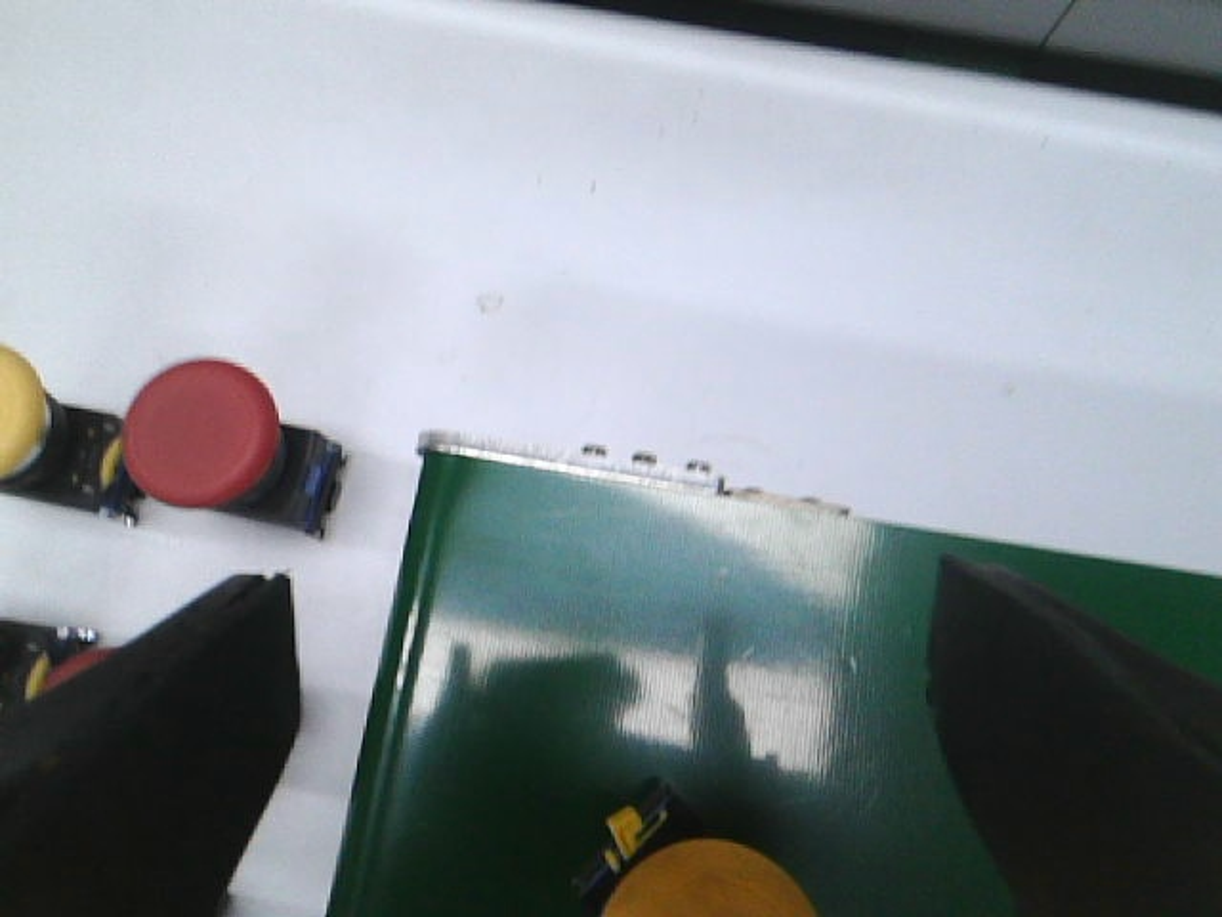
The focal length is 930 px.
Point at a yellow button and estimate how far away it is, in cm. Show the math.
Location: (23, 400)
Edge pixels: (23, 358), (23, 465)
Span in pixels = 465 - 358 = 107 px
Real span ≈ 2.7 cm
Distance from the camera = focal length × real span / span in pixels = 930 × 2.7 / 107 = 23.5 cm
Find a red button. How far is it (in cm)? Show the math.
Location: (201, 428)
Edge pixels: (125, 432), (279, 432)
Span in pixels = 279 - 125 = 154 px
Real span ≈ 3.7 cm
Distance from the camera = focal length × real span / span in pixels = 930 × 3.7 / 154 = 22.3 cm
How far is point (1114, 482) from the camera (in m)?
0.314
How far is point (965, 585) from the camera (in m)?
0.099
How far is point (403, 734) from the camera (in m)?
0.223
